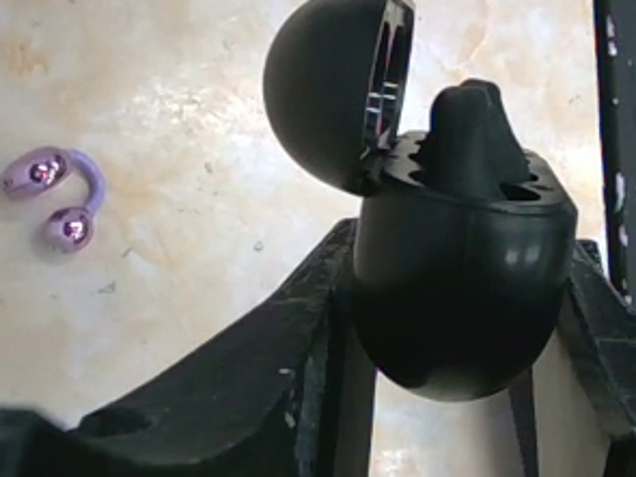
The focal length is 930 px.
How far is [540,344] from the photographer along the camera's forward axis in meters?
0.102

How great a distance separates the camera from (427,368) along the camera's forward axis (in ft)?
0.330

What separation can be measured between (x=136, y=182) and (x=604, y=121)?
182 millimetres

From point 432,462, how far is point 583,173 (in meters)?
0.121

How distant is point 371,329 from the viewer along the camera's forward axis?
0.103 m

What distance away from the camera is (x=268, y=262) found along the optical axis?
297 mm

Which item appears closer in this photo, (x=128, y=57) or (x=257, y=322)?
(x=257, y=322)

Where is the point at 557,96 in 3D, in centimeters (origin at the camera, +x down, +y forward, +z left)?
(-5.4, 34.7, -9.2)

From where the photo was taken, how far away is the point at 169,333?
28.3 cm

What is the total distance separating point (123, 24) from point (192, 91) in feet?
0.095

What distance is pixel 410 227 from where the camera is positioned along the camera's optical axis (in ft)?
0.318

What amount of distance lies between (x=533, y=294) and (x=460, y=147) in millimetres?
17

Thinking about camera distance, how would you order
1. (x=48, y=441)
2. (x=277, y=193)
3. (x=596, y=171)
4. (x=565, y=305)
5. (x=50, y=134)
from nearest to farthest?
(x=48, y=441) → (x=565, y=305) → (x=50, y=134) → (x=277, y=193) → (x=596, y=171)

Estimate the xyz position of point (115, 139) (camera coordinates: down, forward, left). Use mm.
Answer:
(-30, 286, 59)

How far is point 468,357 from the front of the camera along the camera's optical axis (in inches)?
3.89

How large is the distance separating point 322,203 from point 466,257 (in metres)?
0.212

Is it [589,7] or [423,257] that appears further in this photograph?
[589,7]

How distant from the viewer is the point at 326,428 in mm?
91

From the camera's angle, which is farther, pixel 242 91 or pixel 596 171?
pixel 596 171

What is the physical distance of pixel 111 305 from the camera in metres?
0.279

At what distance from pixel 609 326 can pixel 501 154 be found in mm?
22

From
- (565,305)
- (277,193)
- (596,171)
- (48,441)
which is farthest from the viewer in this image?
(596,171)

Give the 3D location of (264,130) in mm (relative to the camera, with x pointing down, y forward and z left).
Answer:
(-35, 303, 17)
